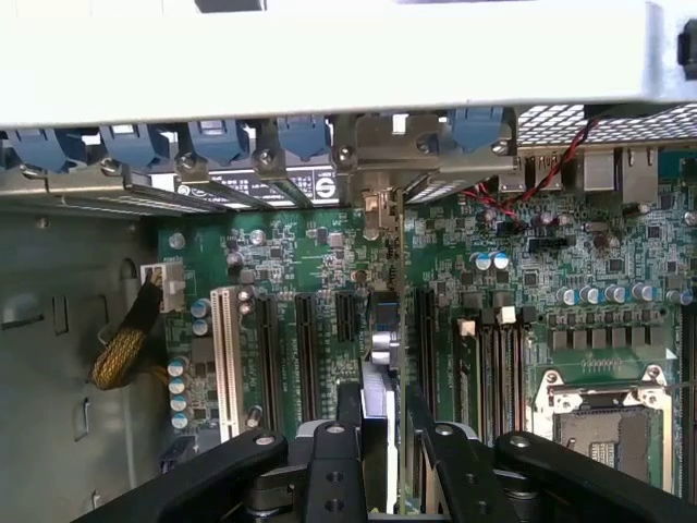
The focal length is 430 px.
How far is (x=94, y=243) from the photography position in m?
0.178

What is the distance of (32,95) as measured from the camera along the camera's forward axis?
0.067 metres

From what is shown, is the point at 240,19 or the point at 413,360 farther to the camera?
the point at 413,360

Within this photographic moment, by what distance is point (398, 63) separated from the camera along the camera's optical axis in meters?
0.069

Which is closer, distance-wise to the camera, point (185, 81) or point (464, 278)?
point (185, 81)

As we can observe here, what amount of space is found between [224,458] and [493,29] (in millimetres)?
98

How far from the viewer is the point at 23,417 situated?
0.136 m

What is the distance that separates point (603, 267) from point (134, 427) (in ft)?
0.817

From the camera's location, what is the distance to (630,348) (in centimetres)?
22.7

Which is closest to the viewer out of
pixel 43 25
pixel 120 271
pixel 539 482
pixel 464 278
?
pixel 43 25

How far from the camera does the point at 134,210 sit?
6.95 inches

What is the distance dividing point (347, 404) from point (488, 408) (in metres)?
0.129

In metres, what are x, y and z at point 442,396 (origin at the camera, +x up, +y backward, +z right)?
(-0.069, -0.228, 0.051)

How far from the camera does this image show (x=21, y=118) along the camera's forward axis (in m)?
0.067

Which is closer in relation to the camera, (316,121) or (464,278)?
(316,121)

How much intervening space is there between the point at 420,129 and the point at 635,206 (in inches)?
6.48

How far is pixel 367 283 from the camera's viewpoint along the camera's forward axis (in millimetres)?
224

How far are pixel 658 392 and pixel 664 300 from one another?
0.049m

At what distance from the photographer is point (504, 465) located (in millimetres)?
98

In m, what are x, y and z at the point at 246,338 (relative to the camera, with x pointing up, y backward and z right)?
(-0.037, -0.224, -0.053)

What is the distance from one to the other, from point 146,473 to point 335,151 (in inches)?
7.48

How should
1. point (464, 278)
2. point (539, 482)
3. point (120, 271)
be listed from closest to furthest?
point (539, 482) → point (120, 271) → point (464, 278)

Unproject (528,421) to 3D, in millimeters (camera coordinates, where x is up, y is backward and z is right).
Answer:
(-83, -228, 97)
